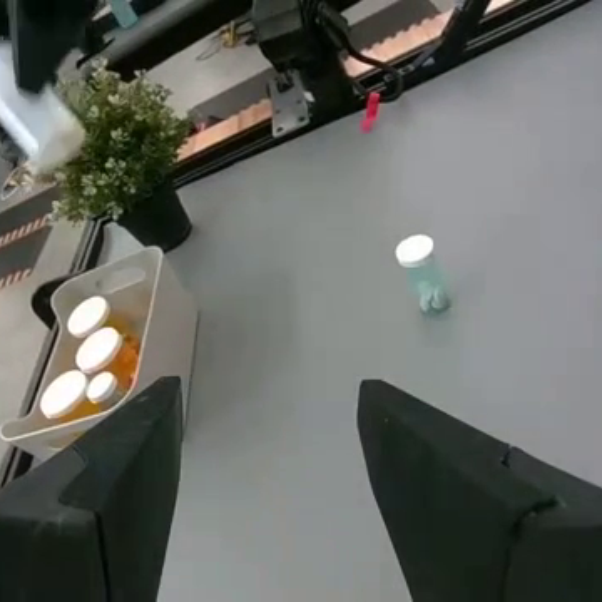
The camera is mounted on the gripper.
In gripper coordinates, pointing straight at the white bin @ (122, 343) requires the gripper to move down.
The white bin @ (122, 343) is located 38.1 cm from the end effector's fingertips.
